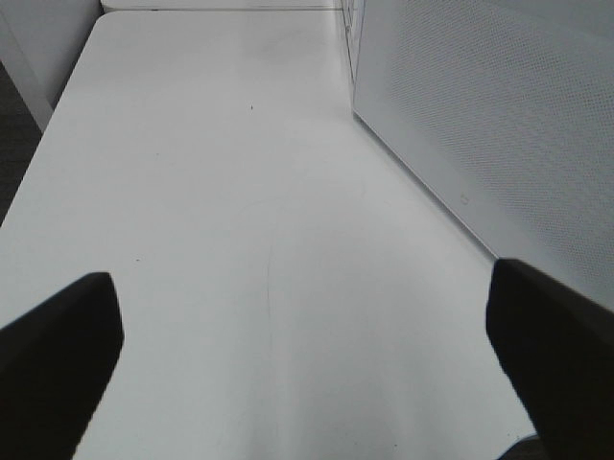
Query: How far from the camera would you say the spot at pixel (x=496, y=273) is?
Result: 0.118 meters
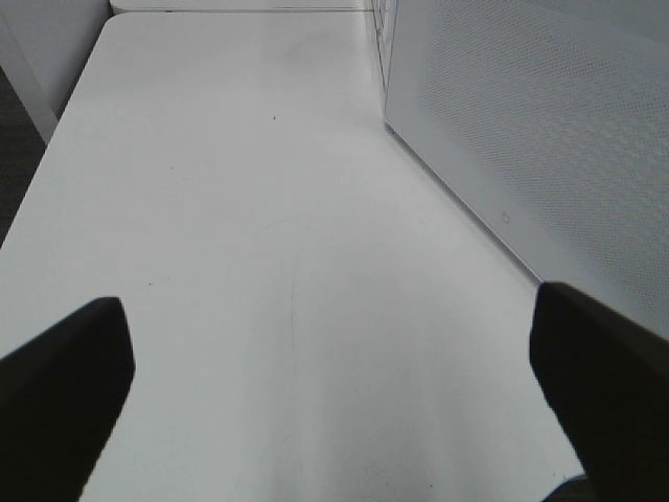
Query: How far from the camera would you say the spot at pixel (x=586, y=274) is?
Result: 0.361 meters
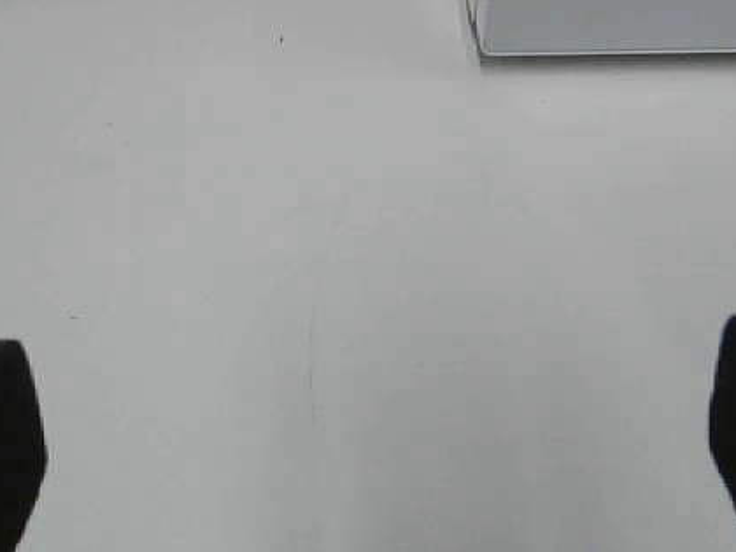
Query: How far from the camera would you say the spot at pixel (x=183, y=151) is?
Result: 0.490 meters
